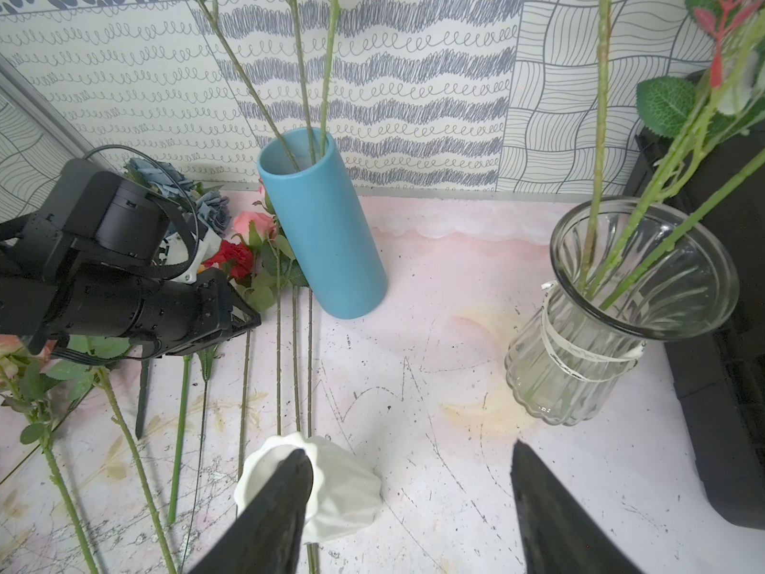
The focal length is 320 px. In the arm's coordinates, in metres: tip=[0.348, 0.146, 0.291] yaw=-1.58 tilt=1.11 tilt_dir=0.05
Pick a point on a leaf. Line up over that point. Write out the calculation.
Leaf: at (663, 94)
Going straight down, the gripper lands at: (435, 517)
Error right in the picture ≈ 0.156 m
Error up in the picture ≈ 0.188 m
Picture right, in the arm's axes = (cos(yaw), sin(yaw)) = (cos(-1.58), sin(-1.58)) = (-0.009, -1.000)
Picture up, in the arm's axes = (-sin(yaw), cos(yaw)) = (1.000, -0.009)
Move = error right × picture right + error up × picture up = 0.156 × (-0.009, -1.000) + 0.188 × (1.000, -0.009) = (0.187, -0.158) m
New position = tip + move = (0.348, 0.146) + (0.187, -0.158) = (0.535, -0.012) m
Distance to move = √(0.187² + (-0.158)²) = 0.245 m
Already lined up (within 0.02 m)? 0.245 ≥ 0.02, so no
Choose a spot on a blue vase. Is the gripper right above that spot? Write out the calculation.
Blue vase: at (312, 196)
Going straight down, the gripper lands at: (435, 517)
Error right in the picture ≈ -0.092 m
Error up in the picture ≈ 0.206 m
Picture right, in the arm's axes = (cos(yaw), sin(yaw)) = (cos(-1.58), sin(-1.58)) = (-0.009, -1.000)
Picture up, in the arm's axes = (-sin(yaw), cos(yaw)) = (1.000, -0.009)
Move = error right × picture right + error up × picture up = -0.092 × (-0.009, -1.000) + 0.206 × (1.000, -0.009) = (0.207, 0.090) m
New position = tip + move = (0.348, 0.146) + (0.207, 0.090) = (0.555, 0.236) m
Distance to move = √(0.207² + 0.090²) = 0.226 m
Lined up (within 0.02 m)? 0.226 ≥ 0.02, so no
